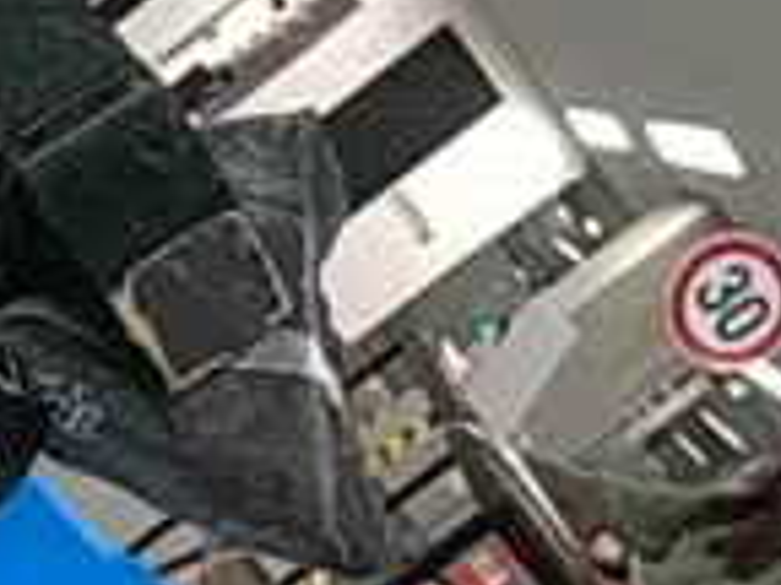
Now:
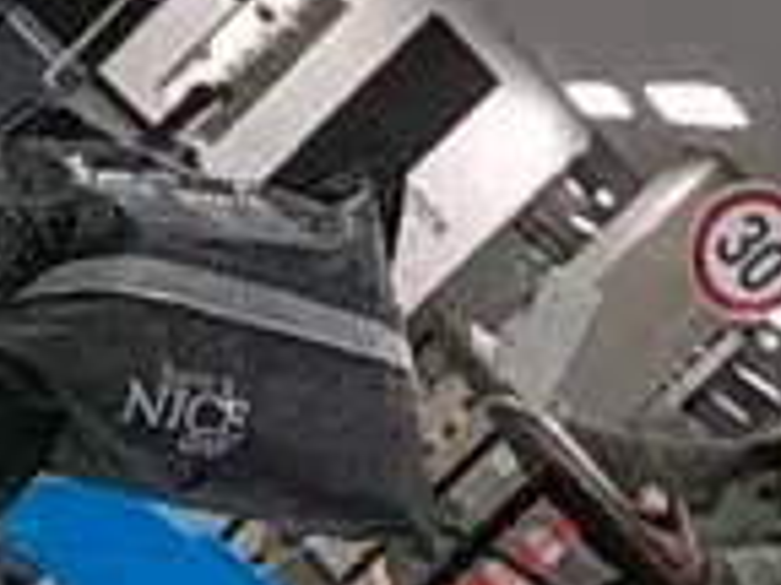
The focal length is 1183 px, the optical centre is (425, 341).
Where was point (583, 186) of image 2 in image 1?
[572, 213]
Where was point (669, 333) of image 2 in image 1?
[640, 370]
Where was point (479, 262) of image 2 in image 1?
[461, 275]
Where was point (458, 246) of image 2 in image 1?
[441, 256]
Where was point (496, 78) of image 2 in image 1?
[499, 95]
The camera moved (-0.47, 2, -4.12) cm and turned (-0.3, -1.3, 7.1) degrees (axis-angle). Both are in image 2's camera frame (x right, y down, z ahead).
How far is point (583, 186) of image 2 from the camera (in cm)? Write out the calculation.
Same point in image 1: (572, 213)
Lens distortion: small
Without the rotation = (572, 213) rotated by (0.3, 1.3, -7.1) degrees = (582, 187)
Shift in x = 582 - 583 = -1 px, too small to triangulate
Depth by eye ≈ 682.9 cm
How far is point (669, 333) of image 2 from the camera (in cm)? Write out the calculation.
Same point in image 1: (640, 370)
Lens distortion: small
Without the rotation = (640, 370) rotated by (0.3, 1.3, -7.1) degrees = (669, 335)
Shift in y = 335 - 333 = 2 px, too small to triangulate
Depth by eye ≈ 554.9 cm
